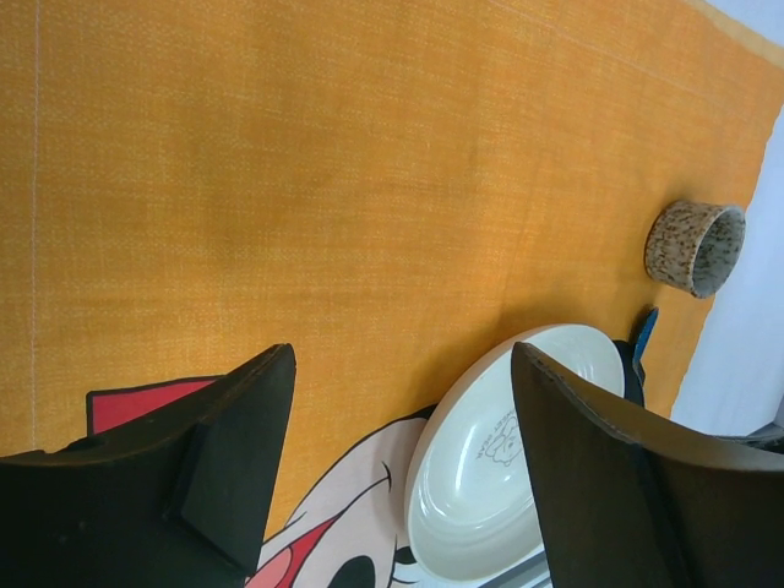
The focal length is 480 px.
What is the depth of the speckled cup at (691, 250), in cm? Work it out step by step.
Actual span ≈ 6.5 cm
Edges: (679, 288), (707, 203)
Span in pixels = √((707 − 679)² + (288 − 203)²) = 89 px
Depth = focal length × actual span / span in pixels = 480 × 6.5 / 89 = 35.1 cm
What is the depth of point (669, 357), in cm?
44.5
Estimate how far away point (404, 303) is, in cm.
25.7
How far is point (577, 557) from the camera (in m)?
0.092
